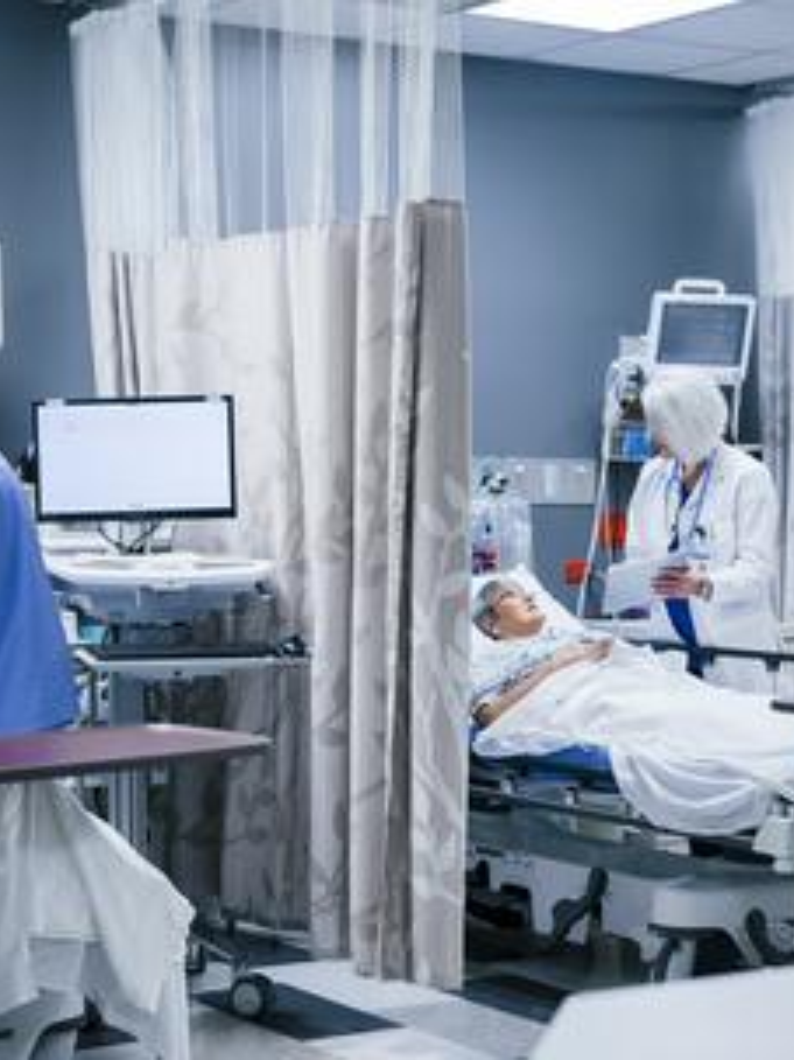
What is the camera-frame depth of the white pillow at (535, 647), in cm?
508.6
